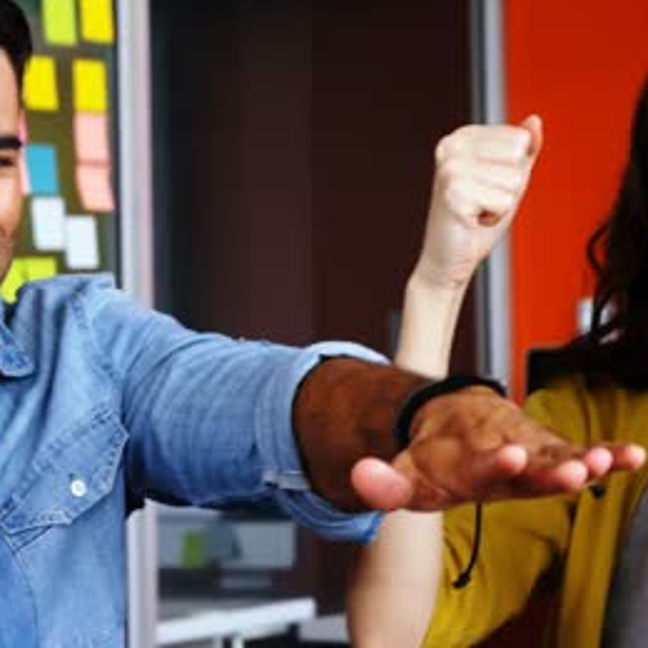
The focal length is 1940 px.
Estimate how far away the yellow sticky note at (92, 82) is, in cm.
443.8
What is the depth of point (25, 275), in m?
4.26
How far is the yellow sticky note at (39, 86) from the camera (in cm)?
432.4
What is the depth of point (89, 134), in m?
4.43
